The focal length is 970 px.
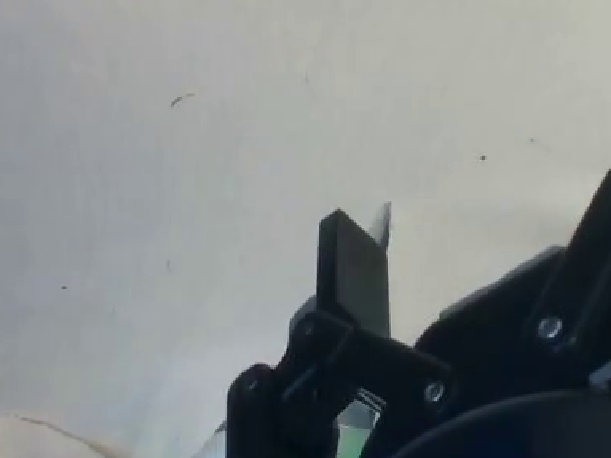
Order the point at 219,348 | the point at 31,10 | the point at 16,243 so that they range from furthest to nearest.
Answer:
1. the point at 219,348
2. the point at 16,243
3. the point at 31,10

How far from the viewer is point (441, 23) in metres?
0.580

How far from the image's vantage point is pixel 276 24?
580mm

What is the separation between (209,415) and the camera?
0.748m

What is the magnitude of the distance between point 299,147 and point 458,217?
12.2 cm

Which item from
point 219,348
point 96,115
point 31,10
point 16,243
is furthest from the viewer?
point 219,348

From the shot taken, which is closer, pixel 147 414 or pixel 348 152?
pixel 348 152

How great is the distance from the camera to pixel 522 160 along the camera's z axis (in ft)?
2.078

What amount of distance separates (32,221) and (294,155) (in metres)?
0.180

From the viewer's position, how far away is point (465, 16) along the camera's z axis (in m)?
0.578

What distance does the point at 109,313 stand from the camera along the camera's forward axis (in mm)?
701

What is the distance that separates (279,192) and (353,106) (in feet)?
0.259

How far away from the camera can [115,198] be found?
2.121 ft

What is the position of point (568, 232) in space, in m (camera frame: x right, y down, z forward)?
(0.183, 0.002, 0.667)

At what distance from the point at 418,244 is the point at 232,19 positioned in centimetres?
20.2

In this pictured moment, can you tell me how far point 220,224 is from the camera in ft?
2.161

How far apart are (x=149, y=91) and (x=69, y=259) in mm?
142

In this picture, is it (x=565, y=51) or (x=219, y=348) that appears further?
(x=219, y=348)

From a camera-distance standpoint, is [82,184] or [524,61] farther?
[82,184]

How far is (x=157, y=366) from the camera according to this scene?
2.390 feet

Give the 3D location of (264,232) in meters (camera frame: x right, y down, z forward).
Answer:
(-0.028, 0.002, 0.663)

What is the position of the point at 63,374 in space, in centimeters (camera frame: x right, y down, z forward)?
(-18.0, 10.8, 73.2)

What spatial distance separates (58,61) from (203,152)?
0.333ft
